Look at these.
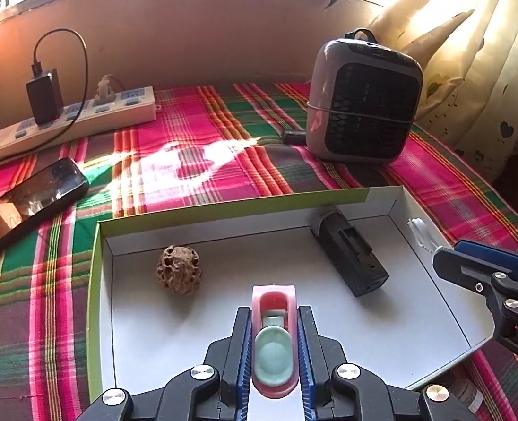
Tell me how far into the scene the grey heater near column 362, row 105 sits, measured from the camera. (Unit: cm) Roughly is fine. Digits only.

26

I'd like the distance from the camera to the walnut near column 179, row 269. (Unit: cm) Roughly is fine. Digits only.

16

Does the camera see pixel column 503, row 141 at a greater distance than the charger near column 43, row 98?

Yes

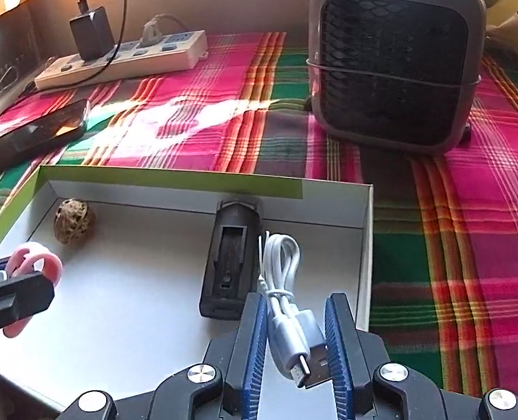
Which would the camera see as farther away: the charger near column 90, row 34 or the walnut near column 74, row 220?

charger

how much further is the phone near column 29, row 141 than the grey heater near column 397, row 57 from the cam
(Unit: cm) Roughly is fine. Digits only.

12

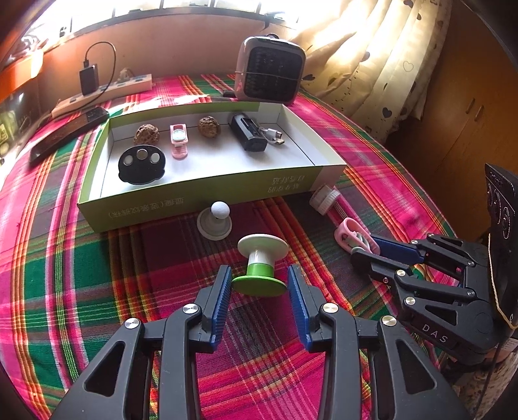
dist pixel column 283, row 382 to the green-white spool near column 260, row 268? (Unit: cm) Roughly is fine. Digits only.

8

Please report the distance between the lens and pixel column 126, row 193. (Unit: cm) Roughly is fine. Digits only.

11

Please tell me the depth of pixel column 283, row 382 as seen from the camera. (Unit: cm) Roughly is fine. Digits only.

9

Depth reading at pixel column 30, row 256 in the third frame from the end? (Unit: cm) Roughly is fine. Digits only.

18

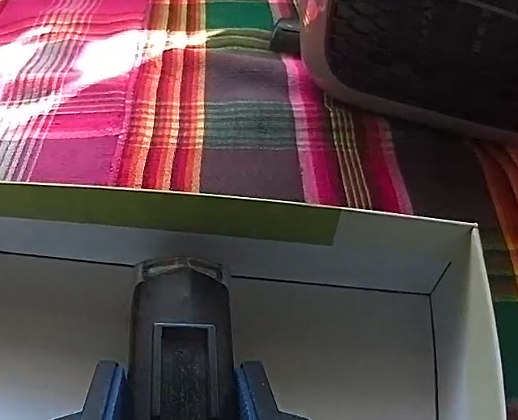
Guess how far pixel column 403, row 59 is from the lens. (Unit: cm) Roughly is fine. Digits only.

17

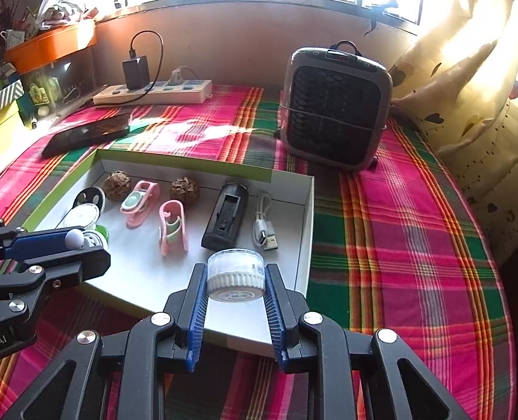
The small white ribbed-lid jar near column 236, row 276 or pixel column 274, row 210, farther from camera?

pixel column 274, row 210

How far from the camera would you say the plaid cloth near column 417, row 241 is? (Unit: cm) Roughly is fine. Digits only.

22

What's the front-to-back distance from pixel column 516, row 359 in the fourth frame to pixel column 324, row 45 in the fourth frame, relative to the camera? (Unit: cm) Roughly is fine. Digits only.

4

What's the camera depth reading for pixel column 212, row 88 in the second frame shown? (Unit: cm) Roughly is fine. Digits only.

35

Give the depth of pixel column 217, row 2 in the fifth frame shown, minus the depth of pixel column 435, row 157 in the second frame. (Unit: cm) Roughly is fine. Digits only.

15

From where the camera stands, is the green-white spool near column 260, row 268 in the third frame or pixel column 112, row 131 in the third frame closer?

green-white spool near column 260, row 268 in the third frame

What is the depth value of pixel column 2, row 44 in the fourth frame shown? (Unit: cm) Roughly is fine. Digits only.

24

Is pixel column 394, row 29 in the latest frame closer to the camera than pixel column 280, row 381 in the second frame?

No

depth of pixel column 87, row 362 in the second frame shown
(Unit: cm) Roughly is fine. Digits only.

16

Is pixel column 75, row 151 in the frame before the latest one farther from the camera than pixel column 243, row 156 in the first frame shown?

No

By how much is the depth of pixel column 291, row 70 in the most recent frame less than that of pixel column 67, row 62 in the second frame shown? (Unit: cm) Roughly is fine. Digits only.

21

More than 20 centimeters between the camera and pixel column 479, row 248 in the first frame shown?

No

